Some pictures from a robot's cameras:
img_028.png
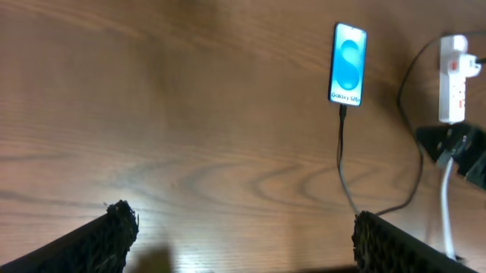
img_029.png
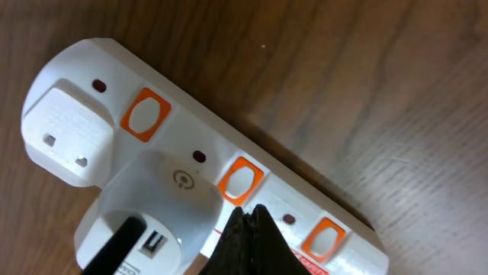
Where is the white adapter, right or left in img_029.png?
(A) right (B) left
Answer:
B
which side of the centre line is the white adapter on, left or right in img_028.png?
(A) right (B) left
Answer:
A
